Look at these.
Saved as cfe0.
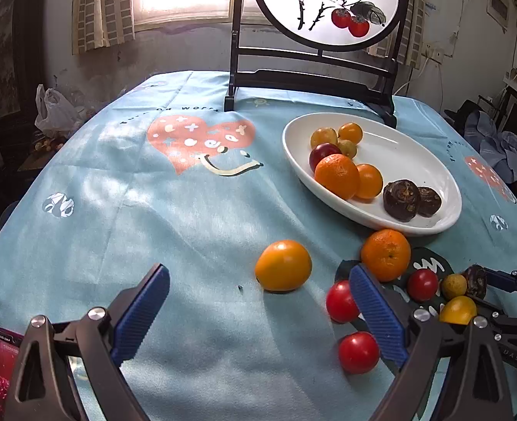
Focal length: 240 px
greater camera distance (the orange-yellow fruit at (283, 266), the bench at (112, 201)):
The bench
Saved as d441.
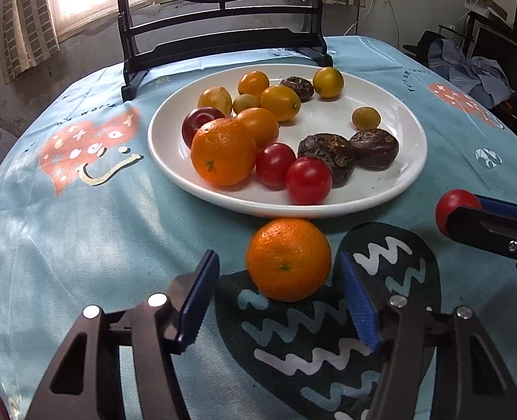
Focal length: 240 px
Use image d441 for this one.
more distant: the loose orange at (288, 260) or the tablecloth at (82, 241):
The tablecloth
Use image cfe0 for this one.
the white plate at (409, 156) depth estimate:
326 mm
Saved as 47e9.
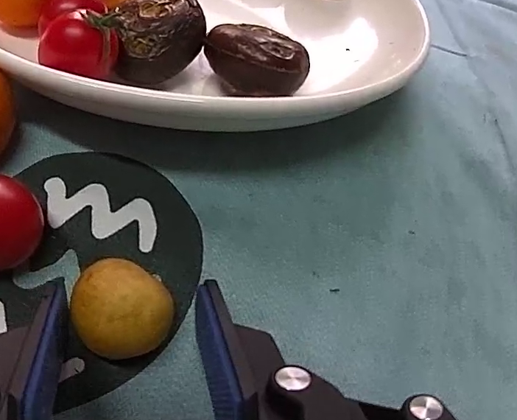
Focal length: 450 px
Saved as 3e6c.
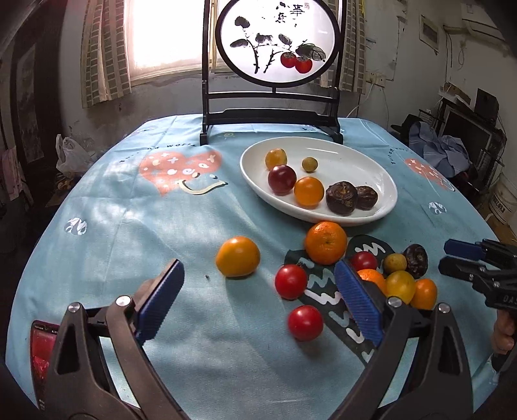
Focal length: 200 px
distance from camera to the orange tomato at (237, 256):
172 mm
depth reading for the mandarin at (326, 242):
183 mm
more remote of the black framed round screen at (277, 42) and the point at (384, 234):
The black framed round screen at (277, 42)
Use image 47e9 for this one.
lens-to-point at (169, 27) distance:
161 mm
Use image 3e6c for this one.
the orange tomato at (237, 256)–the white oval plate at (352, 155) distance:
323 mm
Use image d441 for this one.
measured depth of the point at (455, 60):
663 mm
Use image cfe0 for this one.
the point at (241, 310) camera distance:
163 mm
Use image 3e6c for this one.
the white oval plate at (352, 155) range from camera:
367 mm
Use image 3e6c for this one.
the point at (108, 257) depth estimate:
178 mm
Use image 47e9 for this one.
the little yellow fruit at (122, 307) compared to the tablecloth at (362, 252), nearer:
The little yellow fruit
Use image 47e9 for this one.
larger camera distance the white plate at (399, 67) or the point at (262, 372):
The white plate at (399, 67)
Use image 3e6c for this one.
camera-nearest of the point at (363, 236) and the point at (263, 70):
The point at (363, 236)
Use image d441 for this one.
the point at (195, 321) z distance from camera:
81 mm
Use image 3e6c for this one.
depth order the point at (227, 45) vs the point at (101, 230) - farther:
The point at (227, 45)
